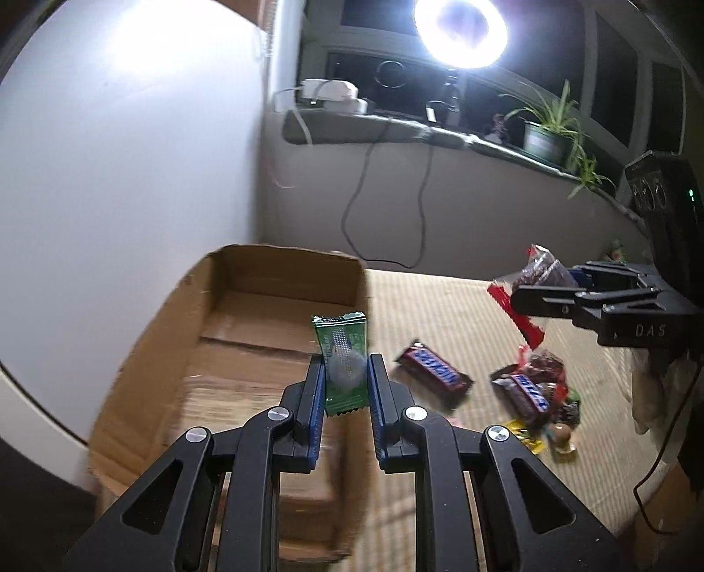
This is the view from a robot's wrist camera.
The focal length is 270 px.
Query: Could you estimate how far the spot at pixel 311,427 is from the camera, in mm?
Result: Close to 75 mm.
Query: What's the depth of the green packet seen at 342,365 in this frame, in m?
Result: 0.116 m.
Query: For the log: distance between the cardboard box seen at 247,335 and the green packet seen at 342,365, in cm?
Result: 16.4 cm or so.
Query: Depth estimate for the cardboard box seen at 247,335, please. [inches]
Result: Close to 9.8 in.
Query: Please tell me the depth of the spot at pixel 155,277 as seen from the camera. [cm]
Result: 24.4 cm or so.
